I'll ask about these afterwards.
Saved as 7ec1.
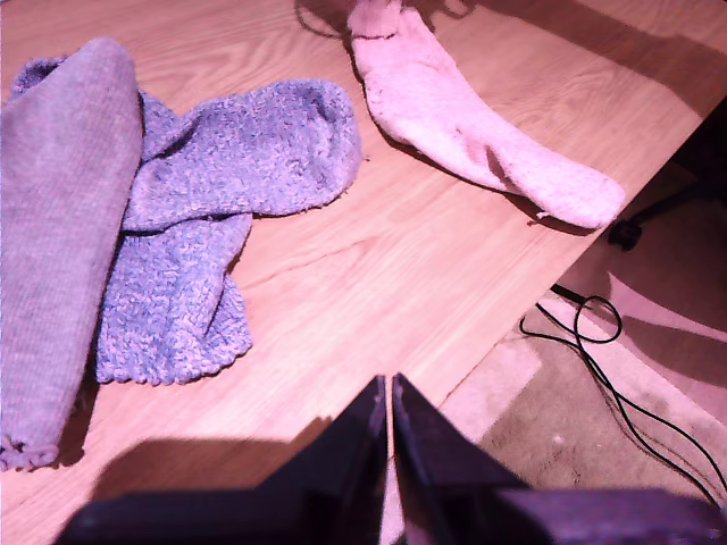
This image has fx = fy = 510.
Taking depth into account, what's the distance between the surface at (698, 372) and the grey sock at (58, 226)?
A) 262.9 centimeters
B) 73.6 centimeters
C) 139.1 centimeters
C

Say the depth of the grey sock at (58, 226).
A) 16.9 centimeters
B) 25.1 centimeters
B

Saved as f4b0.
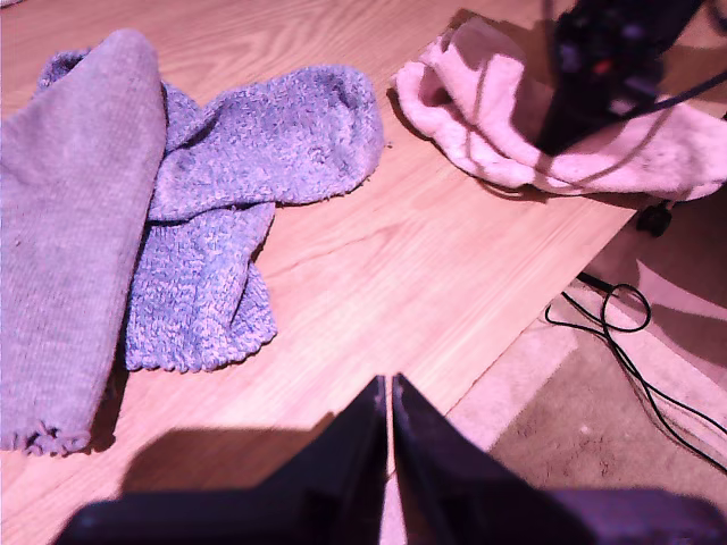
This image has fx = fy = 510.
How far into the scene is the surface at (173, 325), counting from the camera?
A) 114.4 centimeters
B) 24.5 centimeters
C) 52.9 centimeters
B

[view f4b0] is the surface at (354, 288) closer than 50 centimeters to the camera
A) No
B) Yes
B

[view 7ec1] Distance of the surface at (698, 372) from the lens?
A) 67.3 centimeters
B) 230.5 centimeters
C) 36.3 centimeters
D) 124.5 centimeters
D

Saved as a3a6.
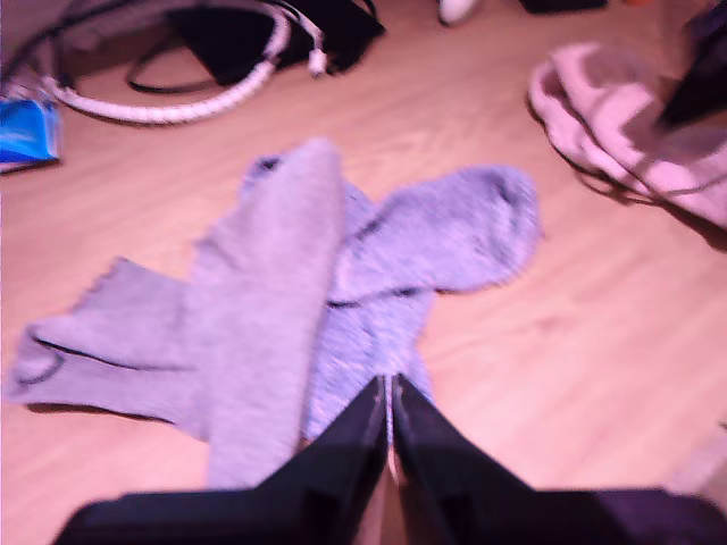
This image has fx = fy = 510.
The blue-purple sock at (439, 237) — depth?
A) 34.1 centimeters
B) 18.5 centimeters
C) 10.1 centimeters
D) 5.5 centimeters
A

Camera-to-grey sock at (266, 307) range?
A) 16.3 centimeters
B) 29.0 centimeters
B

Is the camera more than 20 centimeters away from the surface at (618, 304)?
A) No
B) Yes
B

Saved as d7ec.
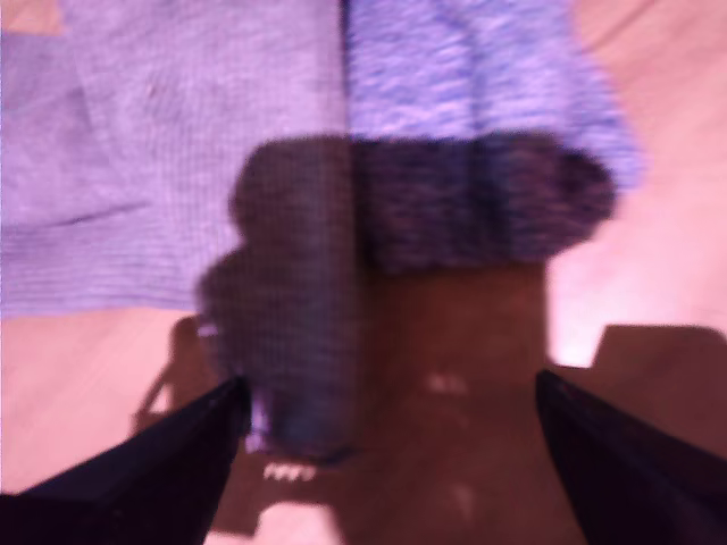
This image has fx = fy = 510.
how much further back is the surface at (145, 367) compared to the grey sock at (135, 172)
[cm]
2.5 centimeters.

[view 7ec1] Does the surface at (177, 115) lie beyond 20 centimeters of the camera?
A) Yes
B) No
A

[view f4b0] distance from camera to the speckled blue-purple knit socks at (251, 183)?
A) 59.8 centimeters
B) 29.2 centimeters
B

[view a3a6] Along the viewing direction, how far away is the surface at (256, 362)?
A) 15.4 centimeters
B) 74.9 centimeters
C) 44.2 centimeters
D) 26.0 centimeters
D

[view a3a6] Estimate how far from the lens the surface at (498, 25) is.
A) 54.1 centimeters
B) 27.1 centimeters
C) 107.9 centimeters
A

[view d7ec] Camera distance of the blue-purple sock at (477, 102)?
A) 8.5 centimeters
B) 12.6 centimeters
B

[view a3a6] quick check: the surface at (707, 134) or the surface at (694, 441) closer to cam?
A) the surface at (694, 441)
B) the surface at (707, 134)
A

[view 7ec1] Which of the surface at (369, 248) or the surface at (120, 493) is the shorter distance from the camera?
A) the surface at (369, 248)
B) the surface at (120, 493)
B

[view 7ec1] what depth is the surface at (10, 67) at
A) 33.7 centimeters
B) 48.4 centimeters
A

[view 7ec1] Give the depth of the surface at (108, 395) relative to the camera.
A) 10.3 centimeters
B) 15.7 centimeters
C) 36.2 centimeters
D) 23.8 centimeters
D

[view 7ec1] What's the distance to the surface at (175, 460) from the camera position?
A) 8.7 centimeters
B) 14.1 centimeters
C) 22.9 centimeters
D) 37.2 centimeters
C

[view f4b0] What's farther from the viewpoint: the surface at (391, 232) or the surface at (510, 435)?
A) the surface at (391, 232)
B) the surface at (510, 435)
B

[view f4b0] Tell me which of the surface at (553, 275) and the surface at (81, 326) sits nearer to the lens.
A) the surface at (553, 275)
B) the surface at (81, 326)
B

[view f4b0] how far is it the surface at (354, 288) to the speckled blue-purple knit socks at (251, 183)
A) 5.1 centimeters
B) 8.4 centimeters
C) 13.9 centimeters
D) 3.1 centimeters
B

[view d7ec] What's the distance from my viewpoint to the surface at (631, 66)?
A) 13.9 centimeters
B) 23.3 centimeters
A

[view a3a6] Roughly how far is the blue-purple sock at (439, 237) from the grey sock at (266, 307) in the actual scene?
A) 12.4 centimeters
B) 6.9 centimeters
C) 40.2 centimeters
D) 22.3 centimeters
A

